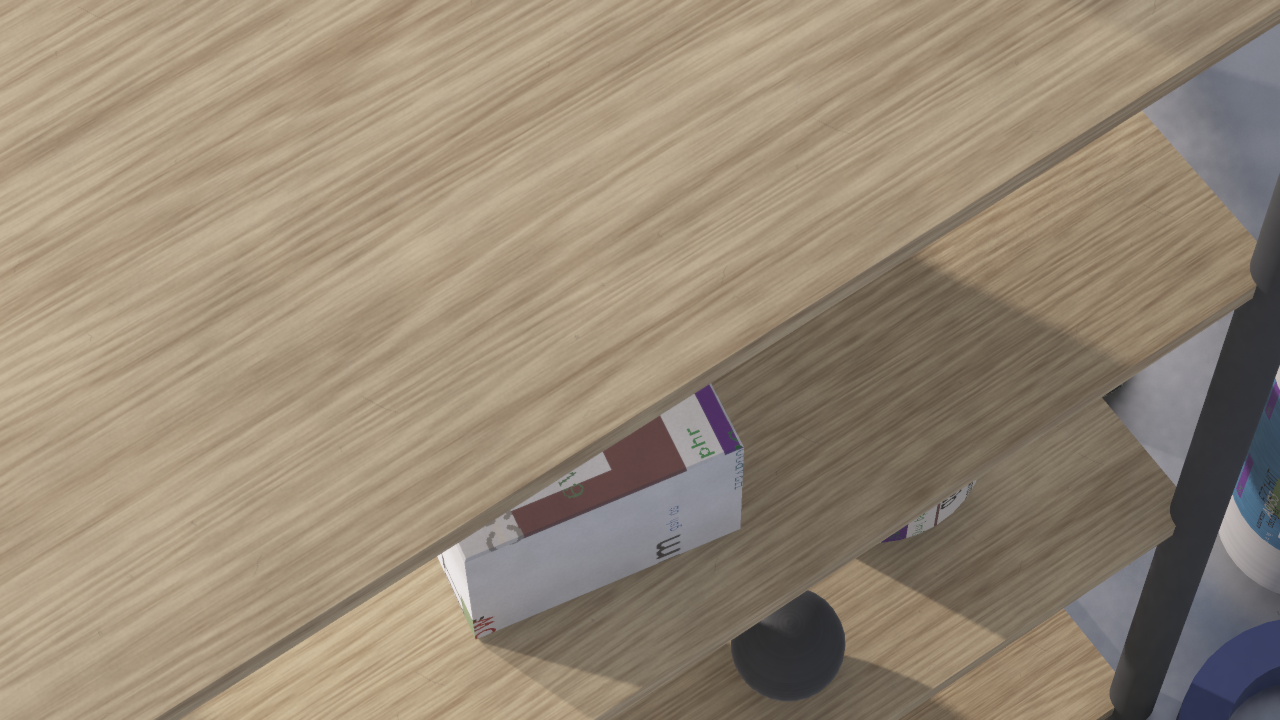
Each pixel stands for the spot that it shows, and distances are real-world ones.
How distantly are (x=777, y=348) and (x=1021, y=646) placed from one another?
1.298 ft

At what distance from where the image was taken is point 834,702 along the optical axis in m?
1.189

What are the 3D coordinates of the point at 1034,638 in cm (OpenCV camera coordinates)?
(16.3, 11.5, 140.0)

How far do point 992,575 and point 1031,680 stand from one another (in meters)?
0.194

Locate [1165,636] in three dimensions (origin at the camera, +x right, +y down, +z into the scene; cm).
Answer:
(20.2, 10.6, 130.4)

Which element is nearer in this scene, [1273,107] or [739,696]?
[739,696]

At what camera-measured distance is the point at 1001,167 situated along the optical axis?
0.852 m

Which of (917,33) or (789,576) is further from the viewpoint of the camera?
(789,576)

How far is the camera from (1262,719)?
1.393 metres

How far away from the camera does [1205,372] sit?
4.799ft

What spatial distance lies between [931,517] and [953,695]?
0.675 ft

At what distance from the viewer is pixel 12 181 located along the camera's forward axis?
0.853 meters

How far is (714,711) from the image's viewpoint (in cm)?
118.8

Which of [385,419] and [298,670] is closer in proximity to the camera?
[385,419]

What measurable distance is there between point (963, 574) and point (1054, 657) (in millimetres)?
200

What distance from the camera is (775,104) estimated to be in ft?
2.824

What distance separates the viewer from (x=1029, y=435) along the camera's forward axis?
1028 millimetres

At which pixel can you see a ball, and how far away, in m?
[792, 650], 1.158 m
